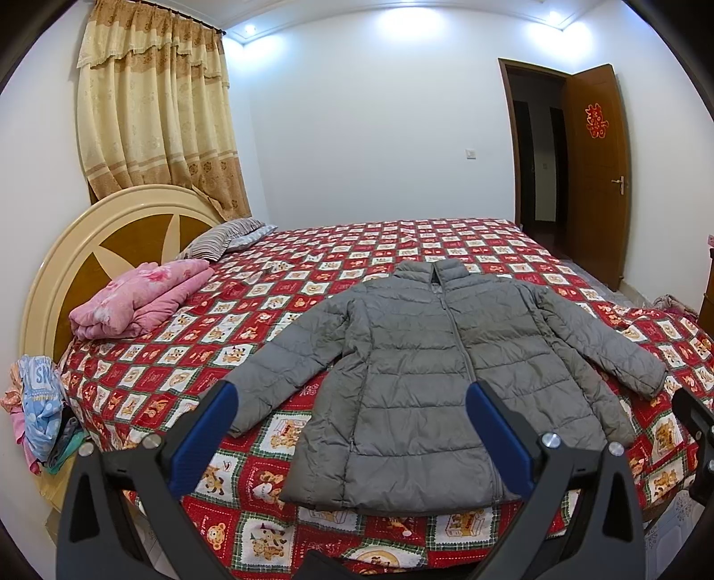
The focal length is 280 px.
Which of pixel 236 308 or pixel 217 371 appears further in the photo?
pixel 236 308

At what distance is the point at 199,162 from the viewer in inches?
61.66

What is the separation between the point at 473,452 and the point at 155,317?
91.7cm

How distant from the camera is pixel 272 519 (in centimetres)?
25.9

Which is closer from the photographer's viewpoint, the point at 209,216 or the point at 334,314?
the point at 334,314

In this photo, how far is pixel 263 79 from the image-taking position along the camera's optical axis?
1979mm

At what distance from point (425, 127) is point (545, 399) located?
2467 mm

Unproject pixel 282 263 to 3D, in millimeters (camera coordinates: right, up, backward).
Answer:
(-265, 162, -1065)

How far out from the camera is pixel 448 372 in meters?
0.413

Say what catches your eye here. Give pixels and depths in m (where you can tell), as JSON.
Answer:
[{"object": "folded pink floral quilt", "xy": [143, 299], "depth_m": 0.720}, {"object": "cream-and-brown semicircular headboard", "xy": [112, 232]}, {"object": "striped pillow", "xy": [219, 237], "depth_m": 1.452}]

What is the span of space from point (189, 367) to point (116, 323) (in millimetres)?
385

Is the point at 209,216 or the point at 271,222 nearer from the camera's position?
the point at 209,216

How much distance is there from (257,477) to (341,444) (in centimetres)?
12.6

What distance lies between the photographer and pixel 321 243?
1334 millimetres

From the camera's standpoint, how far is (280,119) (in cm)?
219.3

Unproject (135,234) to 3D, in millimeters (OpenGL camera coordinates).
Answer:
(-1143, 376, -1107)

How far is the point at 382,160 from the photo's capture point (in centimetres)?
225.4

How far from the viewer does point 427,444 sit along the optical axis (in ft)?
1.010
